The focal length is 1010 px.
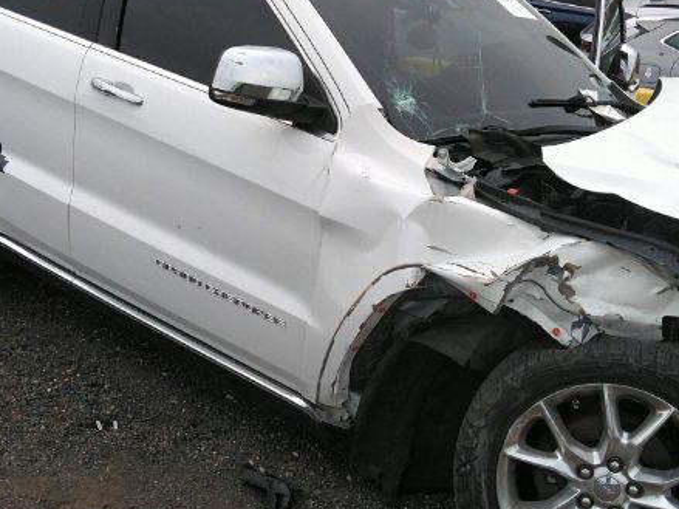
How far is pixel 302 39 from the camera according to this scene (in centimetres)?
328

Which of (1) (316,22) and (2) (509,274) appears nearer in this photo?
(2) (509,274)

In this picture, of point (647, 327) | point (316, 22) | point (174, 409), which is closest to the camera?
point (647, 327)

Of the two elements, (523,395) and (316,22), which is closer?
(523,395)

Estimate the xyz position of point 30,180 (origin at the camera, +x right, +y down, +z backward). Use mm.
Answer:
(-1200, -290, -3959)

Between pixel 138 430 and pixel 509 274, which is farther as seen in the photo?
pixel 138 430

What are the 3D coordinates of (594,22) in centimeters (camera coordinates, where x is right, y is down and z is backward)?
(124, -113, -487)

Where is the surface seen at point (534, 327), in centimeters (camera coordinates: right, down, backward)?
(57, 21, -294)

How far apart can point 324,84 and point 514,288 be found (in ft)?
3.01

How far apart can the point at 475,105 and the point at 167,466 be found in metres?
1.64

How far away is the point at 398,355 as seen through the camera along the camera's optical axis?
305 cm

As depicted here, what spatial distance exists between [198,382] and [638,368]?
2.00 metres

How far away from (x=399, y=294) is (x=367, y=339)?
7.8 inches

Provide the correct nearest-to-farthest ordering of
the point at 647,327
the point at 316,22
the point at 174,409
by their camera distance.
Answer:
1. the point at 647,327
2. the point at 316,22
3. the point at 174,409

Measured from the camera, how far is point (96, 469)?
351 centimetres

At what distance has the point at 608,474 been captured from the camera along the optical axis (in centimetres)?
278

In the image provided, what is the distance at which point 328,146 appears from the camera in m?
3.13

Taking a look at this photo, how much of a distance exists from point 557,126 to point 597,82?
70cm

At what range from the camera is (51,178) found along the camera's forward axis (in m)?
3.88

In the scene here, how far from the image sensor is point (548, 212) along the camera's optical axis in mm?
2839

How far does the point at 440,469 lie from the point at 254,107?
1305 mm

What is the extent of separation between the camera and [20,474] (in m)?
3.45

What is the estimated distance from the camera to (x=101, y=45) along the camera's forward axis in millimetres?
3738
